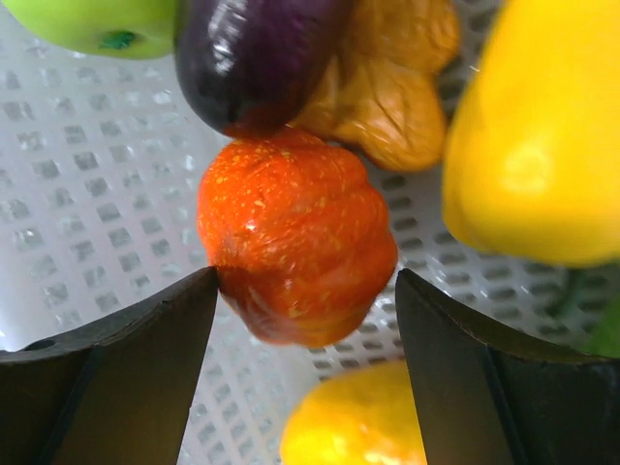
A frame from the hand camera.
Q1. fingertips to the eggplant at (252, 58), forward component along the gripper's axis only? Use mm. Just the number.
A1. 12

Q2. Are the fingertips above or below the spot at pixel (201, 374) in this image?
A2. above

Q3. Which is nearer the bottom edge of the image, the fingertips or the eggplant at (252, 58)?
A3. the fingertips

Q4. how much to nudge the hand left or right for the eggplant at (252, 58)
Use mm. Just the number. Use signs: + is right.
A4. -11

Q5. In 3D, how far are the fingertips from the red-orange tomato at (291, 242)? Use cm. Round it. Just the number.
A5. 4

